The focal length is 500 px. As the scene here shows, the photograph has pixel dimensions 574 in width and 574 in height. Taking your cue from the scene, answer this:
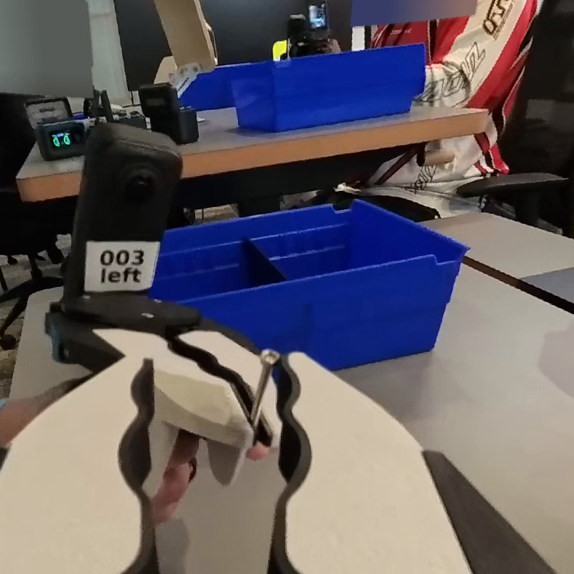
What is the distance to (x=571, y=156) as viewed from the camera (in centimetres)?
146.6

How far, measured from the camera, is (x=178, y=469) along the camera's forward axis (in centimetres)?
23.1

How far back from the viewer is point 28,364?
50.6 centimetres

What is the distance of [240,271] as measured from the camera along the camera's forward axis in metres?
0.616

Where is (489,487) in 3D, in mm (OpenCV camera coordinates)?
(133, 138, 334)

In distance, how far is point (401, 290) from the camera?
458mm

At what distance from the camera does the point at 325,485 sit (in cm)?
8.1

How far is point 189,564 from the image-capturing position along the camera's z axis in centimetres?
26.9

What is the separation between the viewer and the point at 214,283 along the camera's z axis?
607 mm

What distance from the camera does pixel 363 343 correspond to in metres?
0.473
